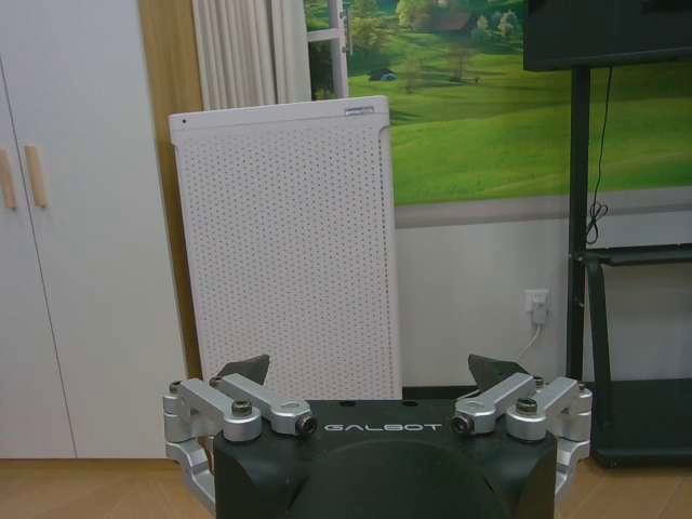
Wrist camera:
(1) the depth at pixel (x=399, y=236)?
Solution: roughly 1.544 meters
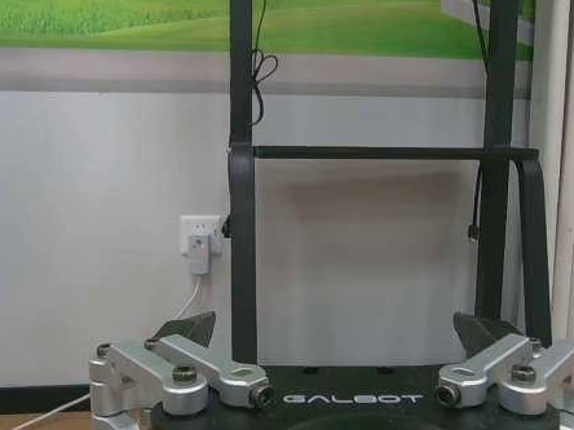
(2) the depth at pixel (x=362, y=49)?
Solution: roughly 1.065 meters
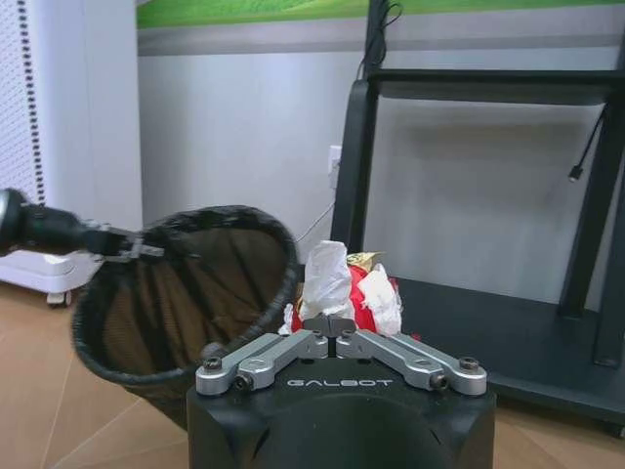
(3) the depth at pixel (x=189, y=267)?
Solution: roughly 0.486 meters
